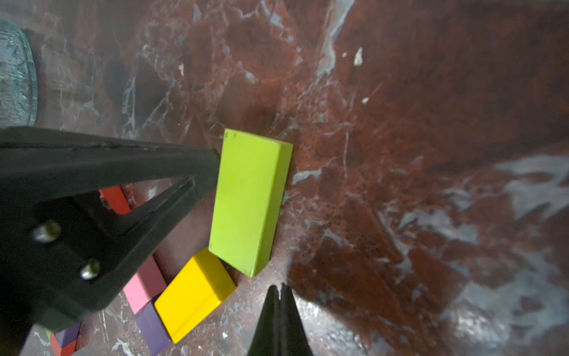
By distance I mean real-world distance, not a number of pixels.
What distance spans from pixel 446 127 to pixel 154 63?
0.540 ft

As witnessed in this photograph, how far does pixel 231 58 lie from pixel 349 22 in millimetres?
59

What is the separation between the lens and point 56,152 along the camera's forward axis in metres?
0.072

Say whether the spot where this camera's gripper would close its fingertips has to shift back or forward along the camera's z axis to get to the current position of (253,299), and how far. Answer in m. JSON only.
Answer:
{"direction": "forward", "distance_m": 0.020}

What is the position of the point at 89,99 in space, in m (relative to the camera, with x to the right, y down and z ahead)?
(-0.169, -0.066, 0.180)

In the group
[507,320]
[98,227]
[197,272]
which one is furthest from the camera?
[197,272]

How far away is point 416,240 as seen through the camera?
0.075m

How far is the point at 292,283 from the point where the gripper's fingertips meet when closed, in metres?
0.009

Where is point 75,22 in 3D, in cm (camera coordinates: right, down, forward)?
(-18.2, -13.0, 17.9)

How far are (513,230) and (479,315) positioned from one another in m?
0.030

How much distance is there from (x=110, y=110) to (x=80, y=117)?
58mm

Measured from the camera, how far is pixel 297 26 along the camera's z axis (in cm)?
8.8

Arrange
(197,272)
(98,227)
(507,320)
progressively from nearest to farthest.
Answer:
(507,320) → (98,227) → (197,272)

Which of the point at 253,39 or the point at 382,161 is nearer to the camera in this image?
the point at 382,161

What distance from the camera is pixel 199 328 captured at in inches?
5.54

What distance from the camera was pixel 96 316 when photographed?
0.220m

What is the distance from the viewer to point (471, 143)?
66mm

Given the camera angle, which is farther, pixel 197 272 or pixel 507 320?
pixel 197 272

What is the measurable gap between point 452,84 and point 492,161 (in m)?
0.026

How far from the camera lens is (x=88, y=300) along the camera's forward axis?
8.0 cm

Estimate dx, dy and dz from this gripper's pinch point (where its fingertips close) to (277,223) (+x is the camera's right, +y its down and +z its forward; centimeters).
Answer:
(-0.1, -2.9, 0.7)

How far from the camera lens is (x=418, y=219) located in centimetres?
7.4

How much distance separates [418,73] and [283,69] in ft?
0.176

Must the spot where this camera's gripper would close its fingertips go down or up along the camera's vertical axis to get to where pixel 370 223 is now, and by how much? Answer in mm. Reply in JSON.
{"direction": "up", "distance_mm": 33}

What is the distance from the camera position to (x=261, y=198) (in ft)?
0.288

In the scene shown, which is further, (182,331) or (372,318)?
(182,331)

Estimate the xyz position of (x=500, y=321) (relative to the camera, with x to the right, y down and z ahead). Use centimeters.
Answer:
(7.4, 4.4, 6.6)
